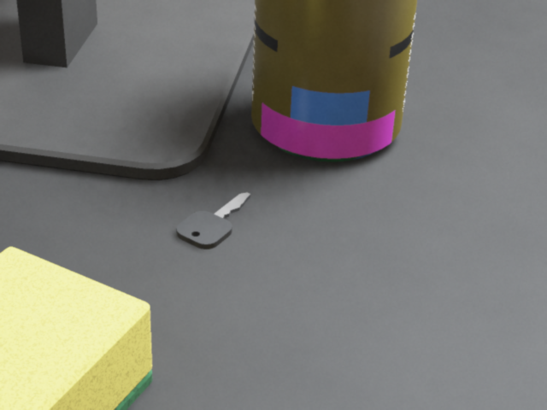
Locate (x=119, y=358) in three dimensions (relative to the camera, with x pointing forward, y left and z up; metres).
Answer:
(0.382, 0.055, -0.054)

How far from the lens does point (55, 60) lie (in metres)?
0.59

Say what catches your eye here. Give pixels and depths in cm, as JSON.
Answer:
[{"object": "key", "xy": [210, 225], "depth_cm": 49.1}]

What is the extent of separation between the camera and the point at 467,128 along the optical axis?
0.57m

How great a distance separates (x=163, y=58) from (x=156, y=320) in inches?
8.12

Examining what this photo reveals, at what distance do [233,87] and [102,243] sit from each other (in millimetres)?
147

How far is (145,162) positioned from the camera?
51.8 cm

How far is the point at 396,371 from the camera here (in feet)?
1.39

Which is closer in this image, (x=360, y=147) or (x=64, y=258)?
(x=64, y=258)

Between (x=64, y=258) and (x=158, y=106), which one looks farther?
(x=158, y=106)

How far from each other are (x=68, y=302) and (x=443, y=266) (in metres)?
0.17

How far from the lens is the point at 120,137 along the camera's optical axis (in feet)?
1.76

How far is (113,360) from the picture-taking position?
379 mm

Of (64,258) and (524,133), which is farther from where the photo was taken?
(524,133)

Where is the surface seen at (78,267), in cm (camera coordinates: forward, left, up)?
(46.8, 8.4, -2.7)

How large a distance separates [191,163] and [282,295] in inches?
3.92

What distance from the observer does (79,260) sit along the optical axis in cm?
47.1

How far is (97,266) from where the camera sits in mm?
469
